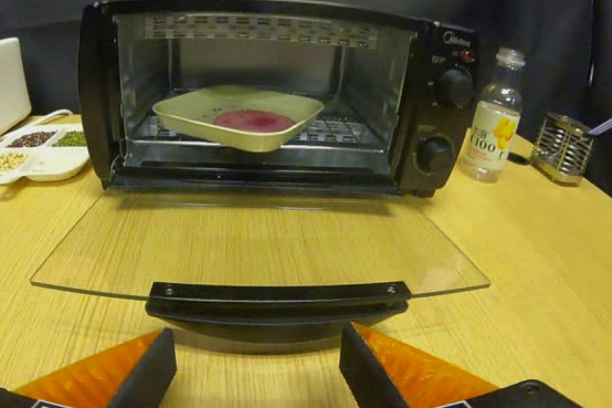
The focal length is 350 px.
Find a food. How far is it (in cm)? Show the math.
Pixel: (241, 119)
Opposite edges: (213, 121), (294, 121)
Span in pixels = 294 − 213 = 81 px
True span ≈ 8.1 cm
Depth = focal length × true span / span in pixels = 350 × 8.1 / 81 = 35.0 cm
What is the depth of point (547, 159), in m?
0.440
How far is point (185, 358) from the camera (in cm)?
18.2
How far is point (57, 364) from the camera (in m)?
0.161
